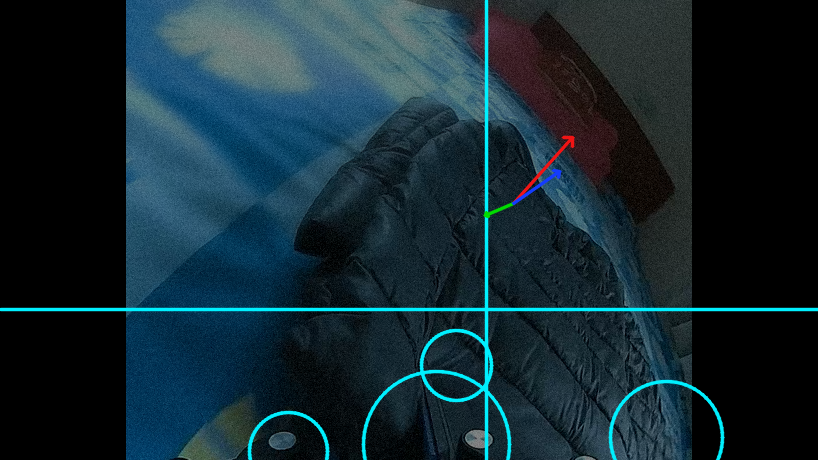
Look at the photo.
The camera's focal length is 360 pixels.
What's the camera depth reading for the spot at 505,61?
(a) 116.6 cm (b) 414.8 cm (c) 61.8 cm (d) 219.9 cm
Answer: (a)
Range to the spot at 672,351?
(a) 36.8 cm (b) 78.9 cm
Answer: (b)
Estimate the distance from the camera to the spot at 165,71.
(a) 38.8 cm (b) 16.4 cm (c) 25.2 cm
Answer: (b)
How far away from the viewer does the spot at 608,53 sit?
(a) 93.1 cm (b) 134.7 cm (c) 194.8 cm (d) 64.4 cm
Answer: (b)
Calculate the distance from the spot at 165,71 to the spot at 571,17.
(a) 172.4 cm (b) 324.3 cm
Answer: (a)
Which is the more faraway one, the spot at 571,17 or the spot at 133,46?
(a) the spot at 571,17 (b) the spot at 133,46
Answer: (a)
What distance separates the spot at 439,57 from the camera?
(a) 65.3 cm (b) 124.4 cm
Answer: (a)
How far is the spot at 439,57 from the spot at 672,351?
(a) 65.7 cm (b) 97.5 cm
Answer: (b)
